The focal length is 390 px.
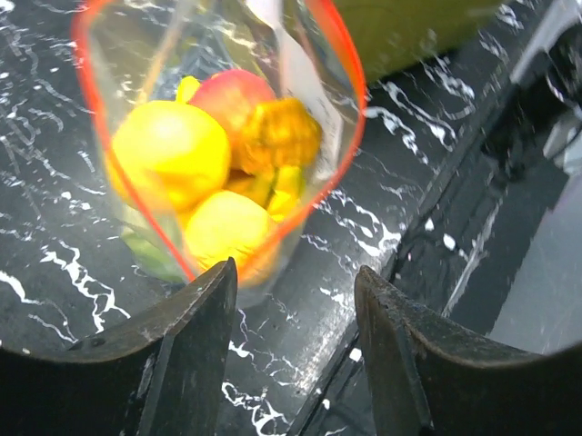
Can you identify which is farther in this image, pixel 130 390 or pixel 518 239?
pixel 518 239

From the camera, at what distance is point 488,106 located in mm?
502

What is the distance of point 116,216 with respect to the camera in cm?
39.0

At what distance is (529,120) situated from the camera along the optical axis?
48.6 centimetres

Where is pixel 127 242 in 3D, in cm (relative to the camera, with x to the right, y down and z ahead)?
(-14.9, 2.3, 36.1)

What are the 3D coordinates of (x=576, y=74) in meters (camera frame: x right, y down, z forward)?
(0.296, -0.149, 0.398)

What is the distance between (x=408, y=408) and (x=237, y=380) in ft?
1.030

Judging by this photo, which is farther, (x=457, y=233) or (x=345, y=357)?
(x=457, y=233)

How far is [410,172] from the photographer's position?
0.456 meters

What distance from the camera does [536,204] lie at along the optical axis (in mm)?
467

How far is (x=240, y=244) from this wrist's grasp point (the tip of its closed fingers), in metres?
0.084

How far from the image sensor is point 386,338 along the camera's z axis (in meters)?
0.098

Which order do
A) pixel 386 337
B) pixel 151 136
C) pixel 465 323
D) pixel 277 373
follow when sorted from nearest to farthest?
pixel 386 337 → pixel 151 136 → pixel 277 373 → pixel 465 323

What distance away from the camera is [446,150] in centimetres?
47.2

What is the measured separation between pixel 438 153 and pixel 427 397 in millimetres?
444

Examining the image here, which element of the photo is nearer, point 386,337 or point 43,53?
point 386,337

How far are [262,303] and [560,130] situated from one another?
434mm

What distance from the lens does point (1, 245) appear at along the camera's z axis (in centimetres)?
36.6

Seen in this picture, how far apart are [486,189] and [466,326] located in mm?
167

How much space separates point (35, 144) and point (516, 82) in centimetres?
58.5

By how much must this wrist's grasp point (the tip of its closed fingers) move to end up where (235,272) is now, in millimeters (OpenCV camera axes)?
(-24, 2, 13)

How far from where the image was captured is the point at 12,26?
1.422ft

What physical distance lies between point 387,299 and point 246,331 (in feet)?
0.960

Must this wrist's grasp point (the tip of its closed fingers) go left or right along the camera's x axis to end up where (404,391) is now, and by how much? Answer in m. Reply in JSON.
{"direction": "right", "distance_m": 0.023}

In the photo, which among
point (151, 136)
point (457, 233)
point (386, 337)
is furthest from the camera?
point (457, 233)

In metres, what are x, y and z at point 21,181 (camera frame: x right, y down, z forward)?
(-0.263, -0.036, 0.386)

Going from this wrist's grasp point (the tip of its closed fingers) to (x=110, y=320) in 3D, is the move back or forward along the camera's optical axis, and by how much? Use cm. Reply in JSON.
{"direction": "forward", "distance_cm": 21.2}
